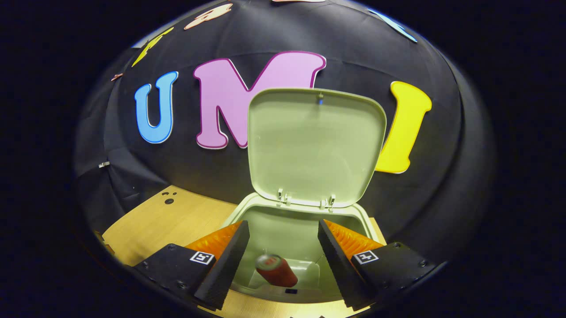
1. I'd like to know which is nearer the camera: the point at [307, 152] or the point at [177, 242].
point at [307, 152]
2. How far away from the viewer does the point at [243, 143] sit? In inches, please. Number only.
14.3
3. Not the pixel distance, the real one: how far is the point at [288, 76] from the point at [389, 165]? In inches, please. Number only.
14.6
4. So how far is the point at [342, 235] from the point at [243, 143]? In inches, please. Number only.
13.0
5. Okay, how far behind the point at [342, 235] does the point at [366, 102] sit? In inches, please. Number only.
1.3
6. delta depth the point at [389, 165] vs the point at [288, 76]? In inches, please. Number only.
2.6
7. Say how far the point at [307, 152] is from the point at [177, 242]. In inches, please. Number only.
21.6
